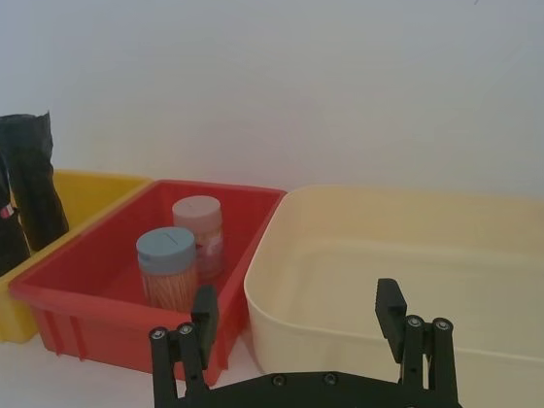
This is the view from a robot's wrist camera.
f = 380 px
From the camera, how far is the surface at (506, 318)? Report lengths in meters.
0.349 meters
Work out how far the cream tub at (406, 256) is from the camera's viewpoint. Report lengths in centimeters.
43.7 centimeters
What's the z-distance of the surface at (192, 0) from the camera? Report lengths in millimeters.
451 millimeters
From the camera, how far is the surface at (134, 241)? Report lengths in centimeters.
44.9 centimeters
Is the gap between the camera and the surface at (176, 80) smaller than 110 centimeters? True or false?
true
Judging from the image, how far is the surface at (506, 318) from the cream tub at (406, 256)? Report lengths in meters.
0.118 meters
